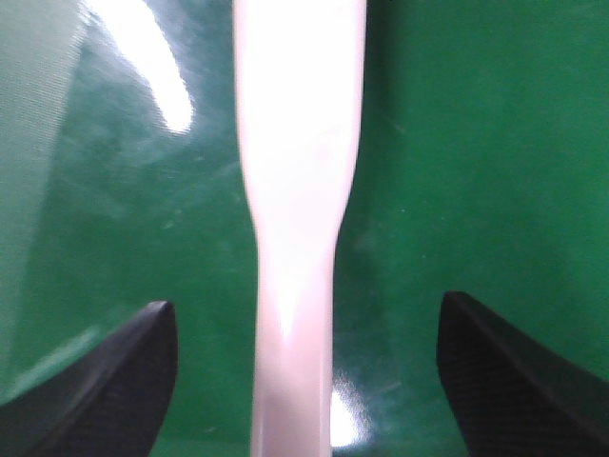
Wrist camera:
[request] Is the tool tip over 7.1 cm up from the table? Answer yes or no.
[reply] Yes.
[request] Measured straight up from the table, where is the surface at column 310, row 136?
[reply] It's 5.9 cm up.
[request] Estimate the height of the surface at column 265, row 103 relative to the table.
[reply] It's 5.5 cm up.
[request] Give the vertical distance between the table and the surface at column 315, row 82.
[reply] It's 5.8 cm up.
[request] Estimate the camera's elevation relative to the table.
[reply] The camera is at 20.3 cm.
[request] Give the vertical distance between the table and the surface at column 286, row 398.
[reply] Its height is 7.6 cm.
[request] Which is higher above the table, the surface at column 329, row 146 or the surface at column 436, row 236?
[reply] The surface at column 329, row 146 is higher.
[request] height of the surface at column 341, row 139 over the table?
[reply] It's 5.8 cm up.
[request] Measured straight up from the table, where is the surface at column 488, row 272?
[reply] Its height is 0.0 cm.
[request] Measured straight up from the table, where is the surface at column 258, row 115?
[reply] Its height is 5.5 cm.
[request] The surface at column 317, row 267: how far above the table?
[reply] It's 6.5 cm up.
